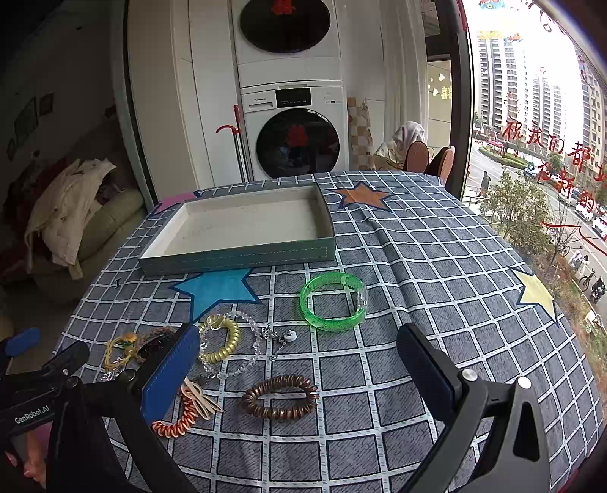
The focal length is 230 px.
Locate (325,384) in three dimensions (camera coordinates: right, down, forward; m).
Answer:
(0.024, 0.105, 0.174)

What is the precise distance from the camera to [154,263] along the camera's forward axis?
0.294 meters

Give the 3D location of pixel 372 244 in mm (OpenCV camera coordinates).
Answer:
(109, -22, 326)

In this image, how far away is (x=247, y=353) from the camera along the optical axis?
206mm

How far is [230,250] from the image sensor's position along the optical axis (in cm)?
28.5

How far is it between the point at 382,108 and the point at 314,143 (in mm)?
579

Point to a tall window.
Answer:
(539,125)

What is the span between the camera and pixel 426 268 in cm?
27.4

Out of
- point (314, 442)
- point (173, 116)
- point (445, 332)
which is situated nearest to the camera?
point (314, 442)

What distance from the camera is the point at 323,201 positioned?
0.378 meters

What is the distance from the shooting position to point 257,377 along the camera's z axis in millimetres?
184

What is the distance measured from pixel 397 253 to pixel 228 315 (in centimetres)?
22.6

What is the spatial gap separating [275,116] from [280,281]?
47.39 inches

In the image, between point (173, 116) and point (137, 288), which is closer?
point (137, 288)

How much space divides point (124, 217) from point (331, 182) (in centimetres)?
98.2

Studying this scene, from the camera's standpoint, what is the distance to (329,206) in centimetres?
43.6

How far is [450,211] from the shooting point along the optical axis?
0.389 metres
